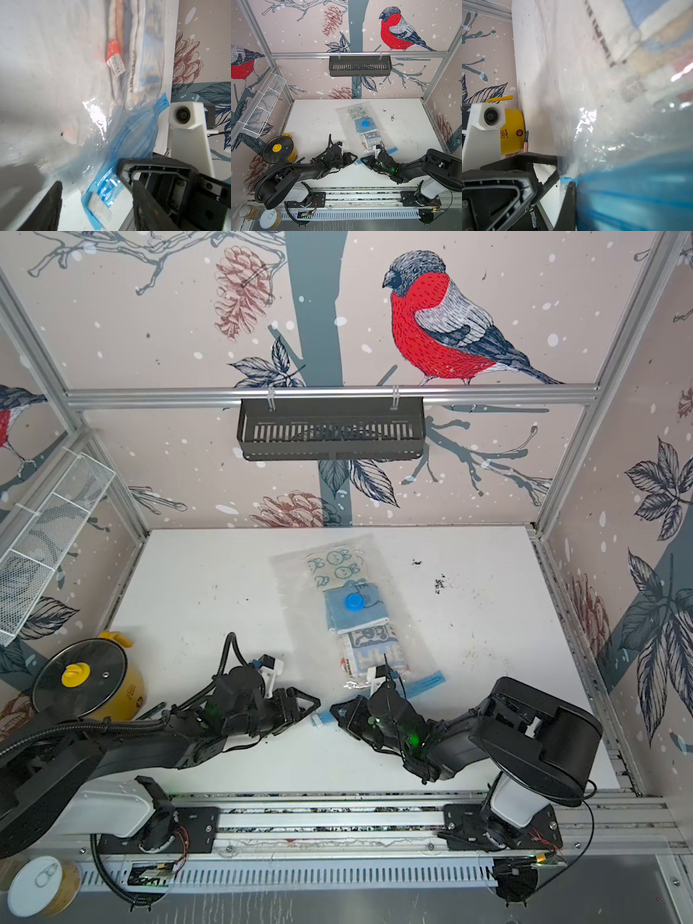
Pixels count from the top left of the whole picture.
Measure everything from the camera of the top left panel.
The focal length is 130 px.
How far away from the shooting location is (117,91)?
0.528ft

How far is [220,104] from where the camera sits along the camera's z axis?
586 mm

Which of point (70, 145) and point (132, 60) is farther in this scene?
point (132, 60)

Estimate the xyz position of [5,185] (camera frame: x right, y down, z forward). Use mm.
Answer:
(-65, 39, 69)

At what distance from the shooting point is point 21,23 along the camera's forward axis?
0.065m

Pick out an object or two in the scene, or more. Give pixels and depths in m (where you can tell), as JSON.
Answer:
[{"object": "blue zip strip", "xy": [123, 135]}, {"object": "red tag", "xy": [113, 50], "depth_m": 0.142}]

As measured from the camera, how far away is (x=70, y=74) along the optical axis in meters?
0.100

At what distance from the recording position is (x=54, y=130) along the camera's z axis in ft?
0.309

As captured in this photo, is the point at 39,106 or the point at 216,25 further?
the point at 216,25

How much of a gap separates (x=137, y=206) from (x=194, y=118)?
12.4cm

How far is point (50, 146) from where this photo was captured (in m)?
0.093

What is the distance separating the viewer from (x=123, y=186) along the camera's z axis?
0.472 ft

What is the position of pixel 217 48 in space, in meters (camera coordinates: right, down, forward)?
(0.401, -0.253, 0.582)

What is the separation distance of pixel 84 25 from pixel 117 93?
7.8 cm

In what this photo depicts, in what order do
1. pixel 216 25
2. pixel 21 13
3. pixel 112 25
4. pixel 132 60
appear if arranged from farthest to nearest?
pixel 216 25 > pixel 132 60 > pixel 112 25 > pixel 21 13

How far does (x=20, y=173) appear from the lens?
7.6cm

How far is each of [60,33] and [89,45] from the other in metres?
0.032

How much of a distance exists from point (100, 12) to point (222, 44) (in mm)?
644
